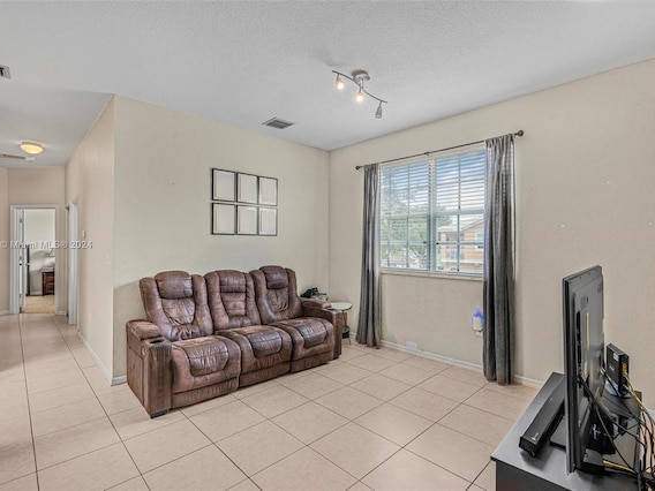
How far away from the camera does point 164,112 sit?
12.2 ft

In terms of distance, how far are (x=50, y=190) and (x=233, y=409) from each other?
634cm

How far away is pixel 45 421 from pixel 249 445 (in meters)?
1.67

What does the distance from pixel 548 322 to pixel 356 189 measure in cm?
282

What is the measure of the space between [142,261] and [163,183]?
33.7 inches

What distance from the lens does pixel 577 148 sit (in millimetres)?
3223

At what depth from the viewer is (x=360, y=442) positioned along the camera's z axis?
248 centimetres

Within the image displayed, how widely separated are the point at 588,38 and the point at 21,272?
888cm

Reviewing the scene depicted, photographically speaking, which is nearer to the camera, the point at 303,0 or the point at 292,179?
the point at 303,0

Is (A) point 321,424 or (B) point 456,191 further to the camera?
(B) point 456,191

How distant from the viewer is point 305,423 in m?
2.71

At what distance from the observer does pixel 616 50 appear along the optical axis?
8.97 ft

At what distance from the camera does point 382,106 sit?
374cm

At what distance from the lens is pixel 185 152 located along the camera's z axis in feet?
12.8

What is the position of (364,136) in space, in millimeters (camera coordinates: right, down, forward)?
(497, -1474, 4779)

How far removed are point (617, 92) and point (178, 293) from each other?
172 inches

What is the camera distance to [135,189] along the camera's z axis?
3508 millimetres

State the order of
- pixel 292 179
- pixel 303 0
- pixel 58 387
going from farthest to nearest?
pixel 292 179, pixel 58 387, pixel 303 0

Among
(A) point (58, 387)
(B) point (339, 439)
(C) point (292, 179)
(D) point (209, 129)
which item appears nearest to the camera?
(B) point (339, 439)

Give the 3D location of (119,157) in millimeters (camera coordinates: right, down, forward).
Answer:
(-2068, -874, 3400)

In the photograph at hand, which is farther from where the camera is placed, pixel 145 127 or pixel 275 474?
pixel 145 127

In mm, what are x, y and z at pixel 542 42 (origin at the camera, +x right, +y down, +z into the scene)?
(1542, -1466, 2597)

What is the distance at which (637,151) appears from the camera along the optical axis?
293cm
